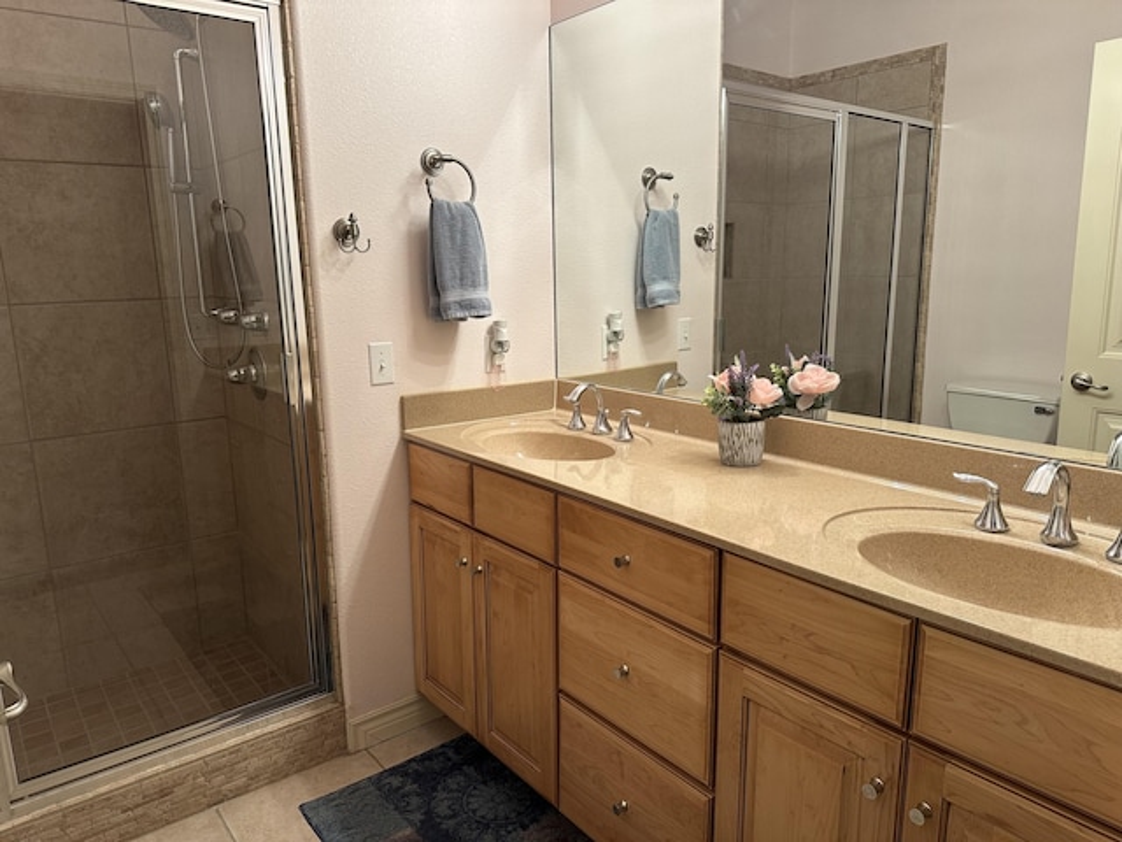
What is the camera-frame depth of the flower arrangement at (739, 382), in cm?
182.0
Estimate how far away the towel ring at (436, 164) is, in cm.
214.1
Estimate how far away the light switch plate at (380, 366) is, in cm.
213.9
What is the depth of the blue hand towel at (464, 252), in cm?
215.0
